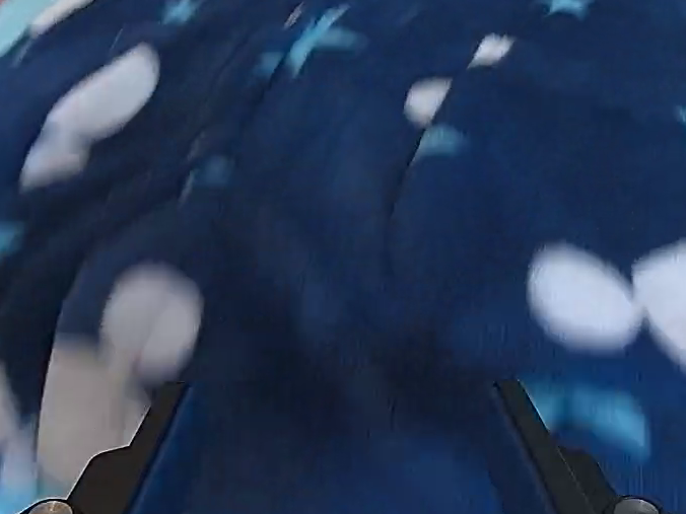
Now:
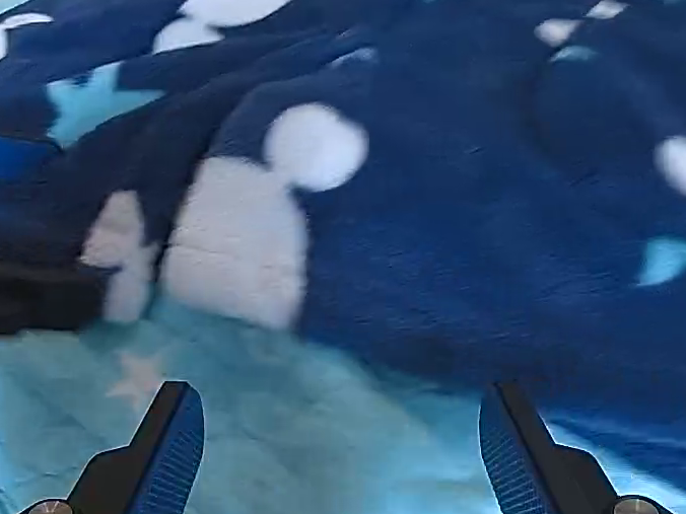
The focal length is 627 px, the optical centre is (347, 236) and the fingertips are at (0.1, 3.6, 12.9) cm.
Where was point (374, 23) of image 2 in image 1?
[230, 121]
